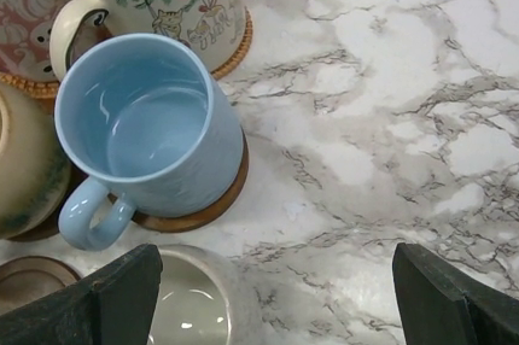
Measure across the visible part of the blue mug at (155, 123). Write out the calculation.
Real span: about 9.2 cm
Edge pixels: (70, 158), (224, 96)
Span in the image = sqrt((224 - 70)^2 + (158 - 96)^2) = 166 px
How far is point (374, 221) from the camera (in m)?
0.345
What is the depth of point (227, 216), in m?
0.347
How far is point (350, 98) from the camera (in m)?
0.372
